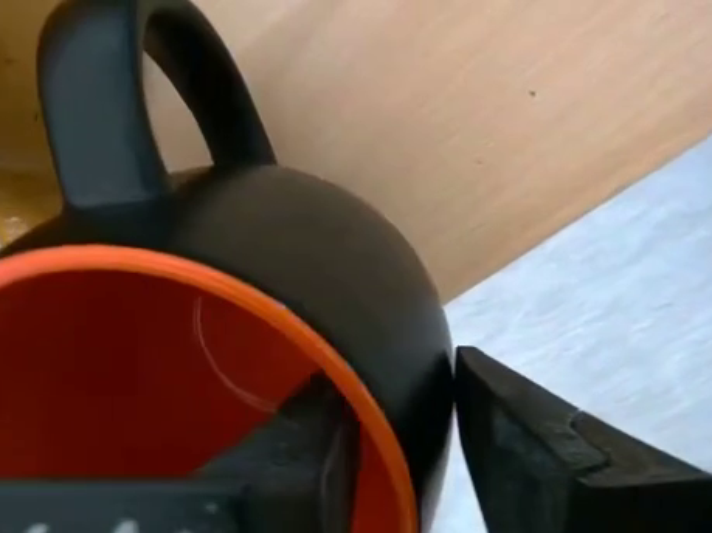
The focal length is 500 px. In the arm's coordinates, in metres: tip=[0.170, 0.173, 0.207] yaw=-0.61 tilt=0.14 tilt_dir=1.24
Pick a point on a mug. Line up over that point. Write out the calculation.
Mug: pixel (216, 281)
Going straight down, the gripper lands at: (410, 371)
Offset right in the image ≈ -0.028 m
Offset up in the image ≈ 0.028 m
Image right, in the arm's axes = (cos(yaw), sin(yaw)) = (cos(-0.61), sin(-0.61)) = (0.820, -0.573)
Image up, in the arm's axes = (-sin(yaw), cos(yaw)) = (0.573, 0.820)
Move = offset right · image right + offset up · image up = -0.028 · (0.820, -0.573) + 0.028 · (0.573, 0.820) = (-0.007, 0.039) m
New position = tip + move = (0.170, 0.173) + (-0.007, 0.039) = (0.163, 0.212) m
Distance to move = √((-0.007)² + 0.039²) = 0.040 m
Lined up before the move (within 0.02 m)? 0.040 ≥ 0.02, so no
